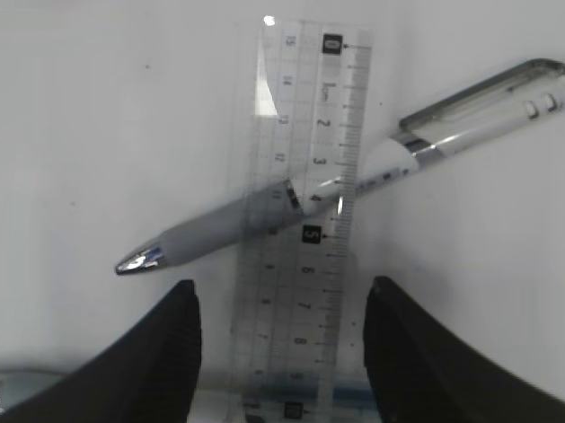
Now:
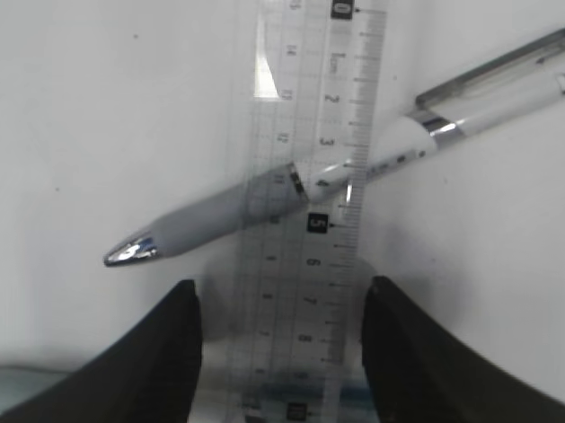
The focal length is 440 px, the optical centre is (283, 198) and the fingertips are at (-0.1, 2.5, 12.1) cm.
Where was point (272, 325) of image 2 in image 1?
[270, 329]
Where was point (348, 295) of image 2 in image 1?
[340, 300]
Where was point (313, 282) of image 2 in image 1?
[308, 288]
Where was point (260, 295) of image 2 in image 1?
[259, 301]
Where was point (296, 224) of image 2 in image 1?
[292, 236]
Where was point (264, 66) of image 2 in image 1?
[263, 94]
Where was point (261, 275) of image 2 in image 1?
[260, 282]
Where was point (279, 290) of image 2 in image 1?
[276, 296]
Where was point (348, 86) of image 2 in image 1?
[338, 112]
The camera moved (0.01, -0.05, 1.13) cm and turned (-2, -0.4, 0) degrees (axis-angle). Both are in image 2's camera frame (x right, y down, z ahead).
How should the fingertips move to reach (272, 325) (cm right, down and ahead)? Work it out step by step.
Same point in image 1: (270, 329)
Lens distortion: small
With the camera's turn undone = (270, 329) rotated by (2, 0.4, 0) degrees = (273, 312)
Parallax in y = 312 - 325 = -13 px
Pixels from centre = 312 - 198 = 114 px
Depth = (focal length * move down - pixels from centre * move ahead) / parallax = (440 * (-0.05) - 114 * 1.13) / (-13) = (-22 - 128.82) / (-13) = -150.82 / (-13) = 11.6 cm
Right of the camera = (x - centre x) * depth / focal length = (272 - 283) * 11.6 / 440 = -0.3 cm
Down from the camera = (y - centre y) * depth / focal length = (325 - 198) * 11.6 / 440 = 3.3 cm
From the fingertips = (right, down, depth) - fingertips = (-0.3, 3.3, 11.6) - (-0.1, 2.5, 12.1) = (-0.2, 0.8, -0.5) cm
Between the fingers? yes
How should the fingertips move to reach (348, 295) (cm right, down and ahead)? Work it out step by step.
Same point in image 1: (340, 300)
Lens distortion: small
With the camera's turn undone = (340, 300) rotated by (2, 0.4, 0) degrees = (343, 284)
Parallax in y = 284 - 295 = -11 px
Pixels from centre = 284 - 198 = 86 px
Depth = (focal length * move down - pixels from centre * move ahead) / parallax = (440 * (-0.05) - 86 * 1.13) / (-11) = (-22 - 97.18) / (-11) = -119.18 / (-11) = 10.8 cm
Right of the camera = (x - centre x) * depth / focal length = (348 - 283) * 10.8 / 440 = 1.6 cm
Down from the camera = (y - centre y) * depth / focal length = (295 - 198) * 10.8 / 440 = 2.4 cm
From the fingertips = (right, down, depth) - fingertips = (1.6, 2.4, 10.8) - (-0.1, 2.5, 12.1) = (1.7, -0.1, -1.3) cm
Between the fingers? yes
